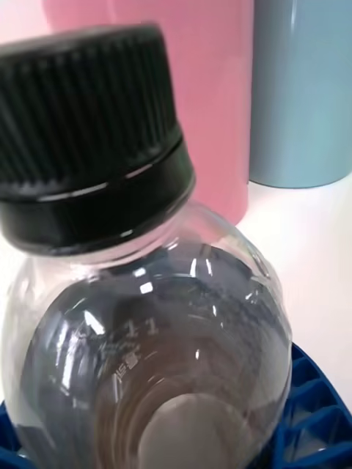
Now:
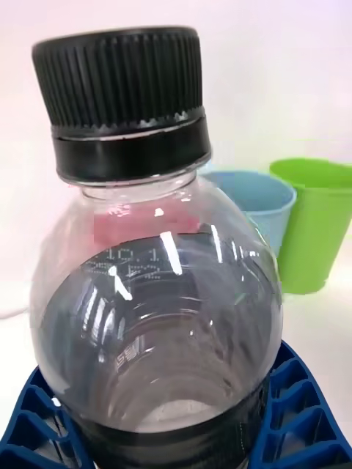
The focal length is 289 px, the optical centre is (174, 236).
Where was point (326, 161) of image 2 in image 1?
out of view
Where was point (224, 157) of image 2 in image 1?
out of view
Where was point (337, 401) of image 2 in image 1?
out of view
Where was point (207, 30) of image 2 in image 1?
out of view
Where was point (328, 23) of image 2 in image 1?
out of view
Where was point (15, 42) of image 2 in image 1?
out of view
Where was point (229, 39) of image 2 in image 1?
out of view
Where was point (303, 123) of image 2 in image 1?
out of view
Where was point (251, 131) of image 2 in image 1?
out of view
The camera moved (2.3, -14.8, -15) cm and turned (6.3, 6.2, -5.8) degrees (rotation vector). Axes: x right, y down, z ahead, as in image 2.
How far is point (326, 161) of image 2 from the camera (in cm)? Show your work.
Match in image 1: out of view, so can't triangulate
Estimated depth: about 54.6 cm
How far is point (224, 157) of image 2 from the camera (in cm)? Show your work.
Match in image 1: out of view, so can't triangulate
Estimated depth: about 54.9 cm
